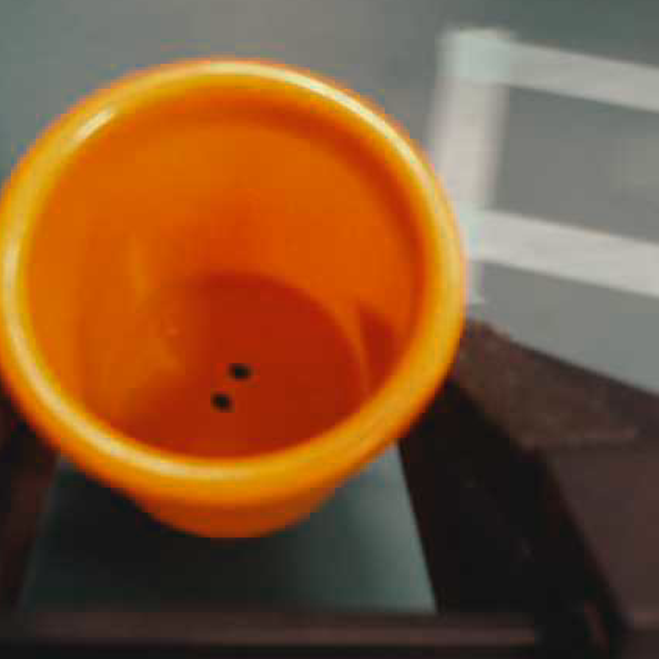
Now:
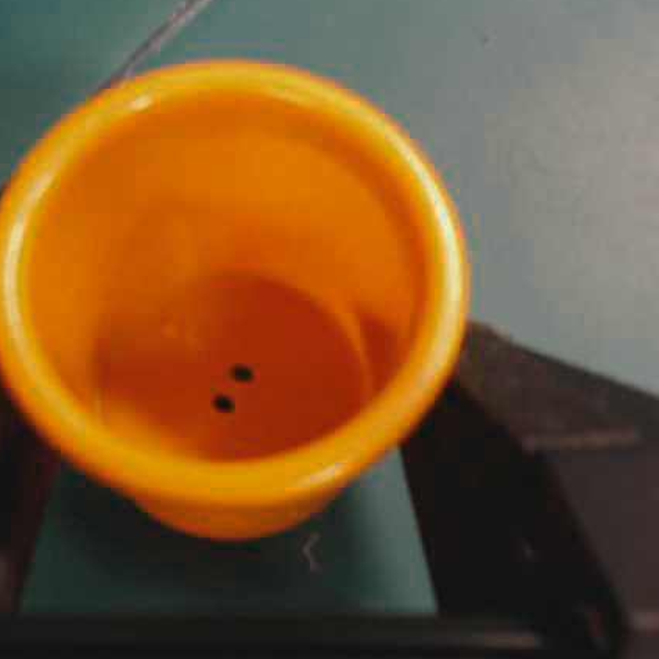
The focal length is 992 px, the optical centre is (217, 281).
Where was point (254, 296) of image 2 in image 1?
moved
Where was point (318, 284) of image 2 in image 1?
moved
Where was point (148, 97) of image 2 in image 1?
moved
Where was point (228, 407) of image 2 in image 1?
moved
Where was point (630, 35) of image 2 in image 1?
out of view
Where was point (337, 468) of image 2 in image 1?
moved
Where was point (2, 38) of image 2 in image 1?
out of view
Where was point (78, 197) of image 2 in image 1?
moved
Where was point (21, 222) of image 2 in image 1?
moved
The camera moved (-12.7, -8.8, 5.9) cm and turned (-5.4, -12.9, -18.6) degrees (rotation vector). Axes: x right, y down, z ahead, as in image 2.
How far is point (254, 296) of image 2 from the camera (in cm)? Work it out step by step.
Match in image 1: it moved, so can't triangulate
Depth ≈ 15.3 cm
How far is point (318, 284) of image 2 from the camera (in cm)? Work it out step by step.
Match in image 1: it moved, so can't triangulate
Depth ≈ 14.6 cm
